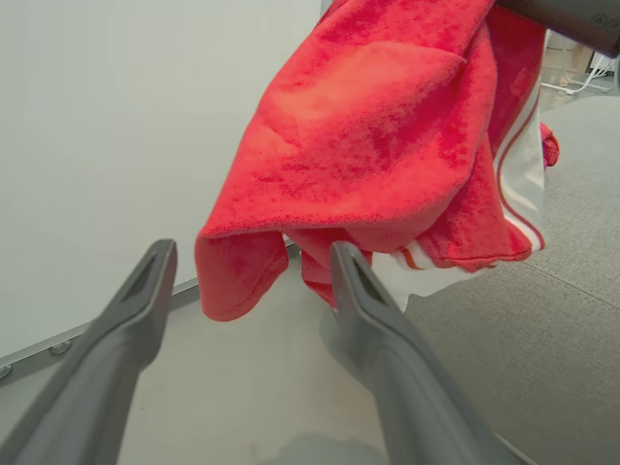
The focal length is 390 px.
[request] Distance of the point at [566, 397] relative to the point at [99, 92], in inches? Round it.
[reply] Measured in 3D, the distance from the point at [99, 92] to the point at [566, 397] is 26 in.
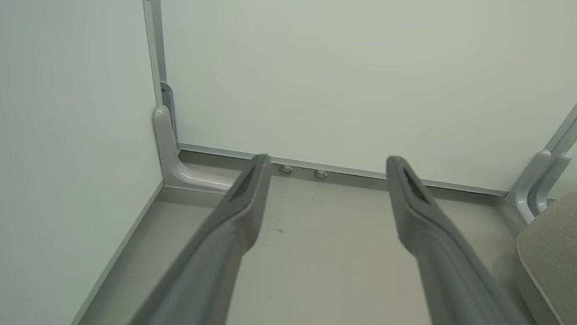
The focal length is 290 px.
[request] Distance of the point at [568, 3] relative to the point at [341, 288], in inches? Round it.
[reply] Measured in 3D, the distance from the point at [341, 288] to the point at [568, 3] is 29 in.
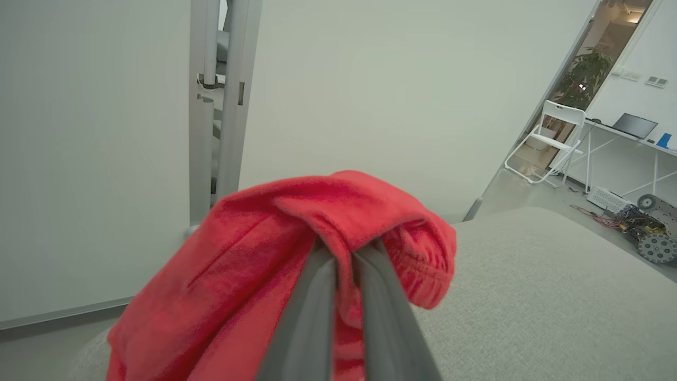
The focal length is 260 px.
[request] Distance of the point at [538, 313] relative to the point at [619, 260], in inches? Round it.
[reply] Measured in 3D, the distance from the point at [619, 260] to the point at [538, 313] is 16 in.
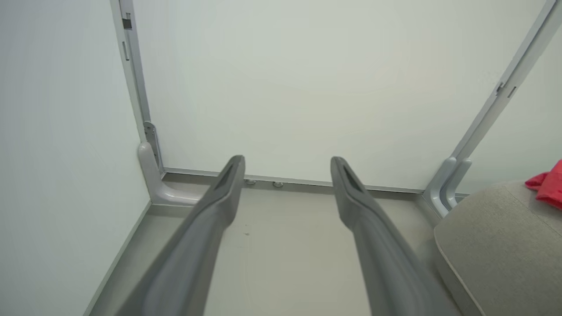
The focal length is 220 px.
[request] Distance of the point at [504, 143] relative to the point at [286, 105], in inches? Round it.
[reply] Measured in 3D, the distance from the point at [286, 105] to the point at [504, 143] is 30 in.
